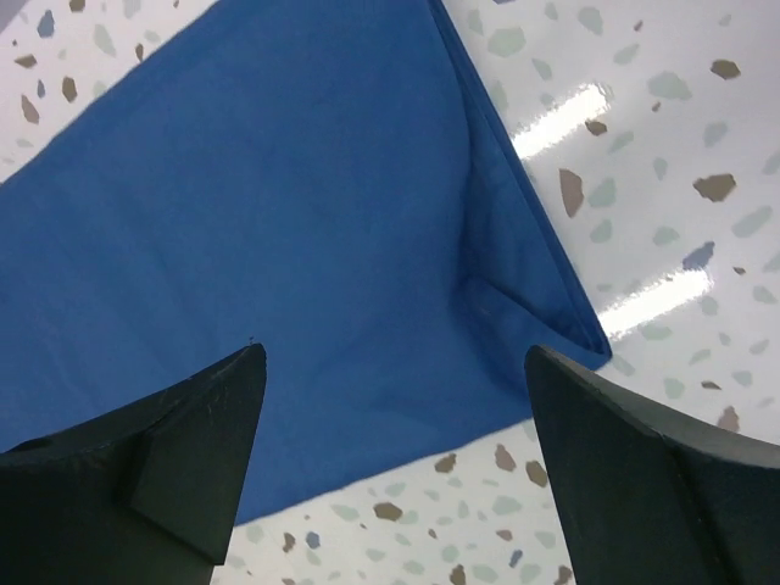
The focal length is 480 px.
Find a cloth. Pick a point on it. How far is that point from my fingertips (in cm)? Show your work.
Where the fingertips would meet: pixel (395, 357), depth ≈ 14.9 cm
Cloth: pixel (301, 183), depth ≈ 30.6 cm
Ahead = object depth - fingertip depth = 30.6 - 14.9 = 15.7 cm
Right of the fingertips ≈ -6.1 cm
Down from the fingertips ≈ -9.2 cm
Straight-line distance = √(ahead² + right² + down²) = √(15.7² + (-6.1)² + (-9.2)²) = 19.2 cm
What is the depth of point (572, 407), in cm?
11.1
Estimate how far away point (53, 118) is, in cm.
34.2
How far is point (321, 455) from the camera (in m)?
0.343
